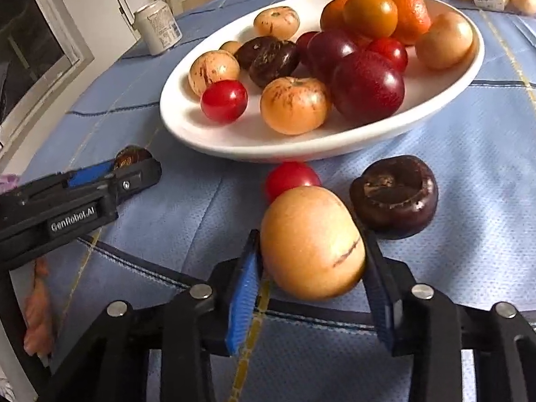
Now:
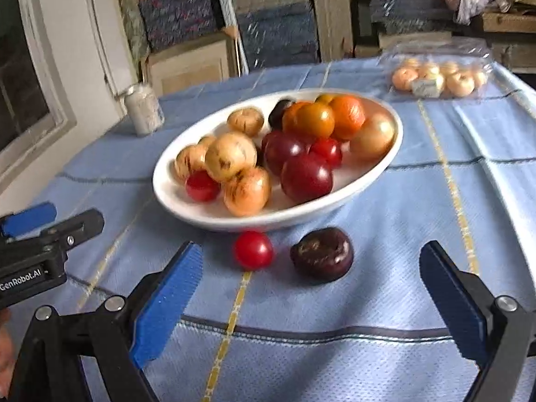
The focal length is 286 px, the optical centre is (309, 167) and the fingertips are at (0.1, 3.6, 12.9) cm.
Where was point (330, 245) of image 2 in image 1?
[410, 183]
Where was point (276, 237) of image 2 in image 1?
[324, 169]
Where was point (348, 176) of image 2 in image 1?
[419, 89]
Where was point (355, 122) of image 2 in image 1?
[421, 21]
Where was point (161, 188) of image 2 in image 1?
[169, 109]
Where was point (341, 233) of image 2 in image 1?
[424, 166]
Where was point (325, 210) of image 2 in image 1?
[393, 133]
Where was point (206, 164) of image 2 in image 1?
[229, 74]
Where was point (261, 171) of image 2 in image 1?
[308, 78]
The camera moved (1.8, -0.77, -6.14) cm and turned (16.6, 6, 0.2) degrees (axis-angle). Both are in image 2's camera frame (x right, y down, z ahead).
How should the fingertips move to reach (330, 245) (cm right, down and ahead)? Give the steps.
Same point in image 1: (410, 183)
Lens distortion: small
Corrected for the turn = (410, 183) rotated by (-16.6, -6, -0.2) degrees = (382, 268)
Parallax in x = 382 − 330 = 52 px
Pixels from centre = 382 − 309 = 73 px
Depth = (focal length × move right − pixels from centre × move ahead) / parallax = (286 × 1.8 − 73 × (-6.14)) / 52 = (514.8 − (-448.22)) / 52 = 963.02 / 52 = 18.5 cm
Right of the camera ≈ 1.4 cm
Down from the camera ≈ 5.2 cm
Offset = (right, down, depth) − fingertips = (1.4, 5.2, 18.5) − (0.1, 3.6, 12.9) = (1.3, 1.6, 5.6) cm
Is that point where the fingertips would close? no
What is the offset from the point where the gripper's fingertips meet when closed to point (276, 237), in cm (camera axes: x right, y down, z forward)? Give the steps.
Same point in image 1: (324, 169)
Lens distortion: too large to triangulate
Estimated depth ≈ 21.7 cm
Right of the camera ≈ -2.6 cm
Down from the camera ≈ 5.5 cm
Offset = (right, down, depth) − fingertips = (-2.6, 5.5, 21.7) − (0.1, 3.6, 12.9) = (-2.7, 1.9, 8.8) cm
Is that point where the fingertips would close? no
